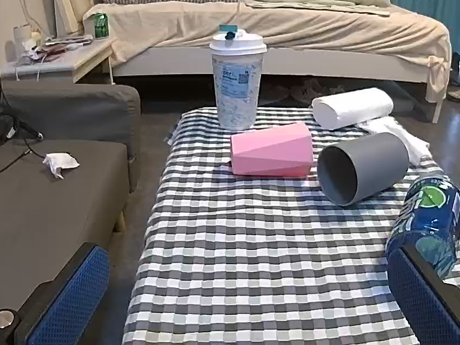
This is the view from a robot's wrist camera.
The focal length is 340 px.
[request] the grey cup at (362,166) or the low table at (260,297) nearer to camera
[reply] low table
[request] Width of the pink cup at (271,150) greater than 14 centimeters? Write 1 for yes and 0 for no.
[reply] 0
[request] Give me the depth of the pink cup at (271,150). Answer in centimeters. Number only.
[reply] 40.3
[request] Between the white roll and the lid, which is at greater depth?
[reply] white roll
